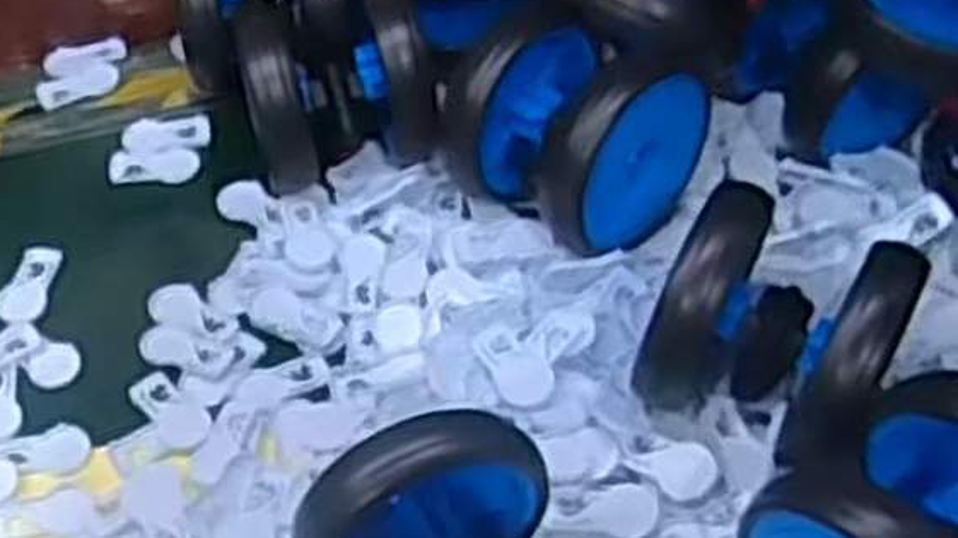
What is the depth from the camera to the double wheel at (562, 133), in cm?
88.0
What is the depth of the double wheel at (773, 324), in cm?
76.1
